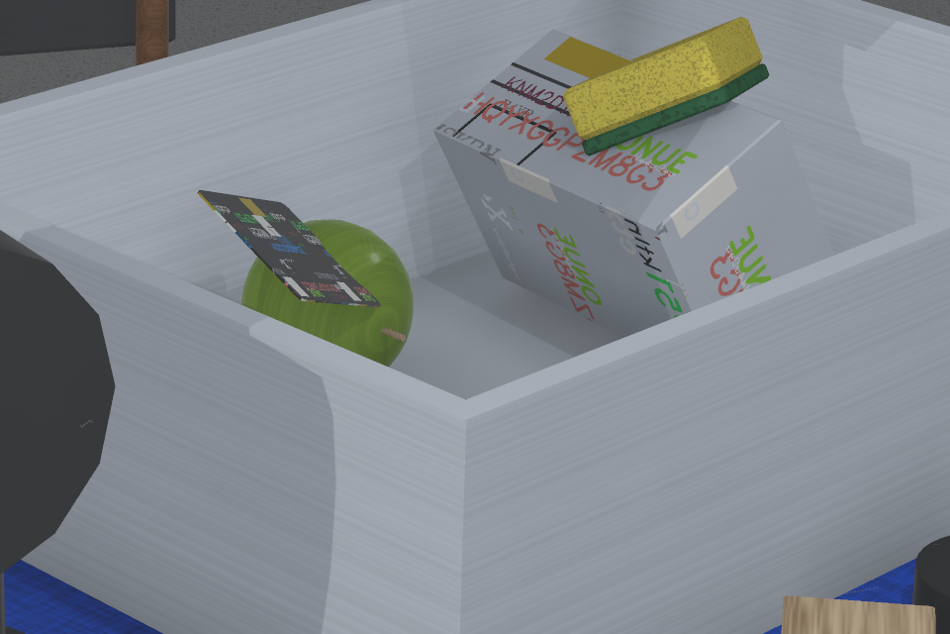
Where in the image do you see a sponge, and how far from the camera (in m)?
[666,85], 1.319 m

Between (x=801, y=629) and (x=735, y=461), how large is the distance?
3.00 inches

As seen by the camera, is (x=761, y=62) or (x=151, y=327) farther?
(x=761, y=62)

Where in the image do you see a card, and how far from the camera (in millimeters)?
(289,250), 1264 millimeters

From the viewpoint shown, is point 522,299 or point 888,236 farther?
point 522,299

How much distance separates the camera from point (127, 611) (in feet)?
3.86

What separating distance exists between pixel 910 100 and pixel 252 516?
395 millimetres

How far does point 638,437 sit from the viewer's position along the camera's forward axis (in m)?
1.10

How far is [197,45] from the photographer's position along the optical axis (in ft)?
15.36

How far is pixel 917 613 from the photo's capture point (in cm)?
109.2

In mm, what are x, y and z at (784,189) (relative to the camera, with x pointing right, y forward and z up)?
(113, 1321, 47)

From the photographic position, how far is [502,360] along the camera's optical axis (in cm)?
137.1

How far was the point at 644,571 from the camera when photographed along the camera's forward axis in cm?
111.9

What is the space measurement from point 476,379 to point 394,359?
0.04 metres

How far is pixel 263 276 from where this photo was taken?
1.31 metres

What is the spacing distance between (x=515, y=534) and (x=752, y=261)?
0.930 feet

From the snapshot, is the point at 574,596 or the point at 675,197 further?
the point at 675,197

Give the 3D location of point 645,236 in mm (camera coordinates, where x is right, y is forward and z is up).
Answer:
(61, 1297, 29)

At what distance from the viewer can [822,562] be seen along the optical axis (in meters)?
1.19
